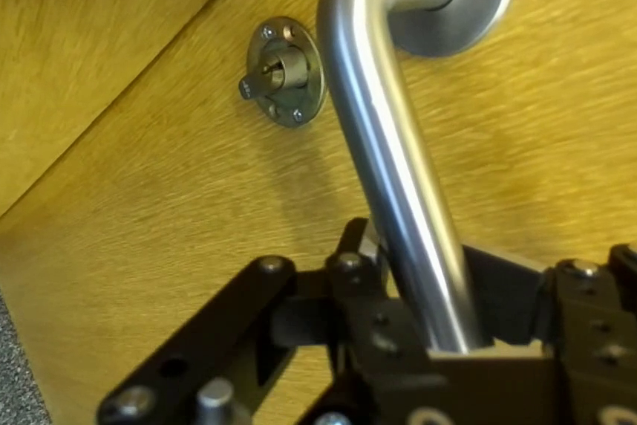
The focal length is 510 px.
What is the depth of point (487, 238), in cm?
17.5
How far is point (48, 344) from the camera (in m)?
0.758
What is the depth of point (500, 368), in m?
0.085
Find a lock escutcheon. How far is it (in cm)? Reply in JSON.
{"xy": [304, 101], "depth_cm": 21.7}
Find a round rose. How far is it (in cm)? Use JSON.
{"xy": [479, 2], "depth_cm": 14.9}
